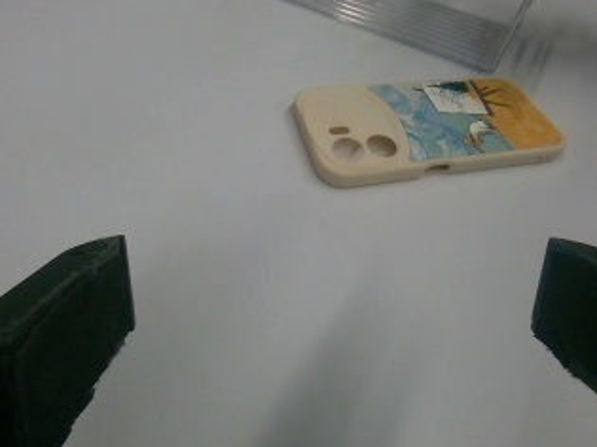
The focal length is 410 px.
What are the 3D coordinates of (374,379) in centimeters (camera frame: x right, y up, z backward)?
(3.2, -6.6, -17.2)

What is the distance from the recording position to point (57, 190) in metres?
0.215

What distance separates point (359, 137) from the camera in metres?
0.246

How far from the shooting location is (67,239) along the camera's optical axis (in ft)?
0.650

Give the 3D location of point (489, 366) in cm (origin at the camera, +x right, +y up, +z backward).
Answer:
(8.4, -6.3, -18.1)

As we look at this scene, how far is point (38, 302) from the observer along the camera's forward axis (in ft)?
0.200

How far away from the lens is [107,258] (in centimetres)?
7.6

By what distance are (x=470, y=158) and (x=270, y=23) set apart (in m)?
0.203

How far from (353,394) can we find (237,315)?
0.195 feet

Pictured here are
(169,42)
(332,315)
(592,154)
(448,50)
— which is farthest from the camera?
(448,50)

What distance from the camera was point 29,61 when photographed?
0.280m

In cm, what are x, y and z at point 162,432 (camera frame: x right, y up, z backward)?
(-5.1, -7.8, -15.3)

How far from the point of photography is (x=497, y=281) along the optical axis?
0.681ft

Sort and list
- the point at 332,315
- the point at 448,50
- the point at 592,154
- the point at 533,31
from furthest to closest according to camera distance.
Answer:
the point at 533,31 → the point at 448,50 → the point at 592,154 → the point at 332,315

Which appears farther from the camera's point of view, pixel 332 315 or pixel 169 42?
pixel 169 42

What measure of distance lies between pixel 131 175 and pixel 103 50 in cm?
13.1

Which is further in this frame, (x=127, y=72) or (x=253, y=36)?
(x=253, y=36)

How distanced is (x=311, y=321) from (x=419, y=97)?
173 mm

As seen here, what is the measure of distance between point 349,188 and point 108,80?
17.9cm

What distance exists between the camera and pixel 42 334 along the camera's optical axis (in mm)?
59

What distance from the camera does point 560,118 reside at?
0.975ft
